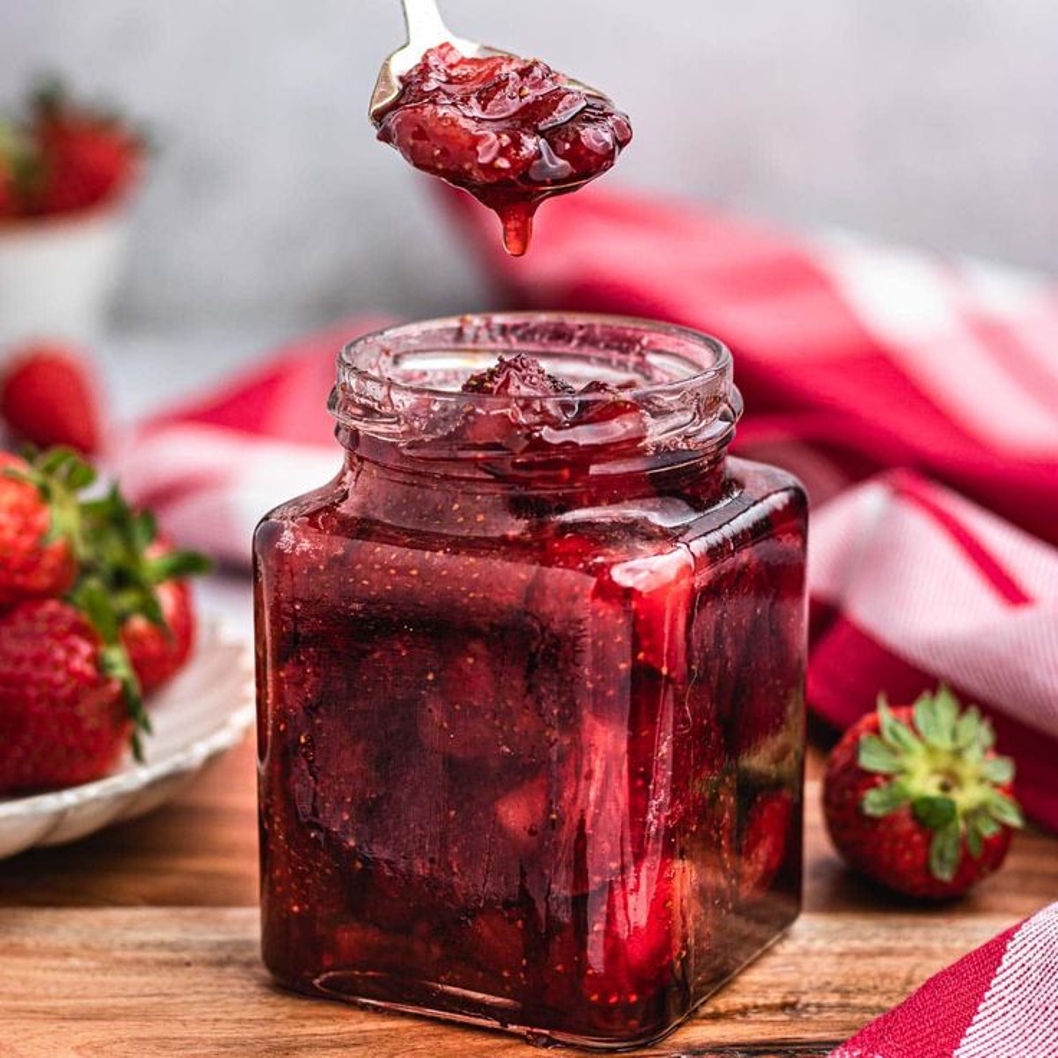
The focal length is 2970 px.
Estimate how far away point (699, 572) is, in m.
0.39
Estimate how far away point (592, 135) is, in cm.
39.7
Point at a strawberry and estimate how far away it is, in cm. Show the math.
Position in the image: (922, 797)
Edge pixels: (883, 699), (958, 894)
Size in pixels = √((958 - 883)² + (894 - 699)²) = 209 px
Actual size ≈ 3.1 cm
Depth = focal length · actual size / size in pixels = 2970 · 3.1 / 209 = 44.1 cm
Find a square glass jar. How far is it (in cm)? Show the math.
Position in the image: (531, 687)
Edge pixels: (513, 1027), (548, 314)
Size in pixels = √((548 - 513)² + (1027 - 314)²) = 714 px
Actual size ≈ 9.6 cm
Depth = focal length · actual size / size in pixels = 2970 · 9.6 / 714 = 39.9 cm
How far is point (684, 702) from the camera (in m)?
0.39
